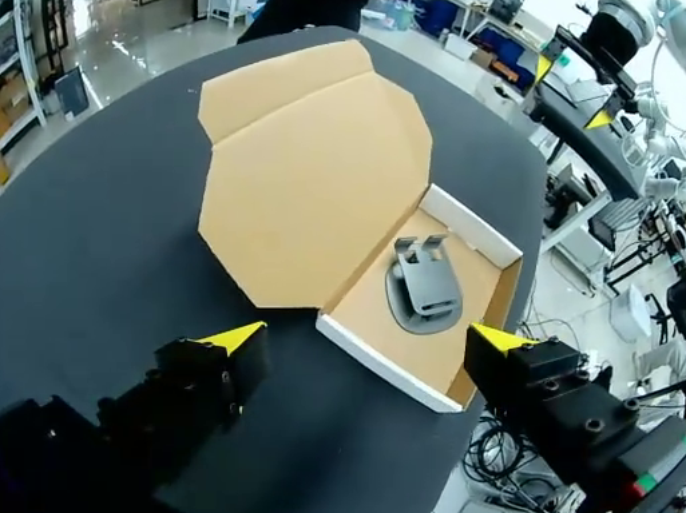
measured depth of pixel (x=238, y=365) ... 8.7 cm
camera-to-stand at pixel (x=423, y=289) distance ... 25.8 cm
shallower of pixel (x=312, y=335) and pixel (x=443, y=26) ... pixel (x=312, y=335)
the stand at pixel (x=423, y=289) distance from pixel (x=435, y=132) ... 29.8 cm
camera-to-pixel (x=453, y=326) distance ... 26.6 cm
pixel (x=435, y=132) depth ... 42.1 cm
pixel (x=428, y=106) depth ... 46.3 cm
